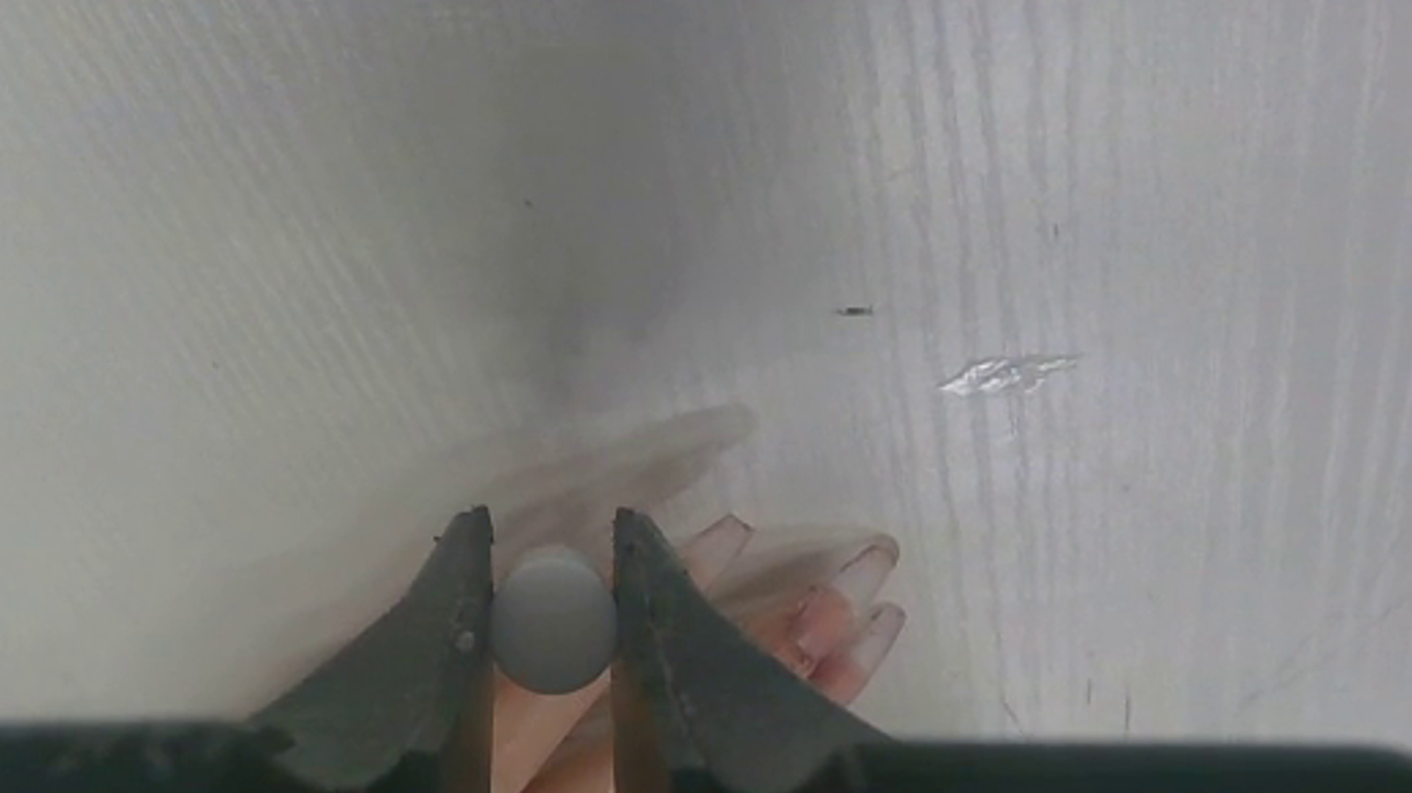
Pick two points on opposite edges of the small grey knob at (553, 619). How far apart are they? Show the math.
Physical size ≈ 1.8 cm
Opposite edges: (553, 549), (553, 693)
Size in the image = 693 - 549 = 144 px
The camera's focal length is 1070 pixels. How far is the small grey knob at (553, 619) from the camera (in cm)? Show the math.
Distance from the camera = focal length · physical size / size in the image = 1070 · 1.8 / 144 = 13.4 cm
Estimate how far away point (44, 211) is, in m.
0.16
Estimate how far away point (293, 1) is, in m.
0.13
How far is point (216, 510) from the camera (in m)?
0.20
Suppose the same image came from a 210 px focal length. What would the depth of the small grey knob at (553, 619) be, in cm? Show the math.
Distance from the camera = focal length · physical size / size in the image = 210 · 1.8 / 144 = 2.6 cm
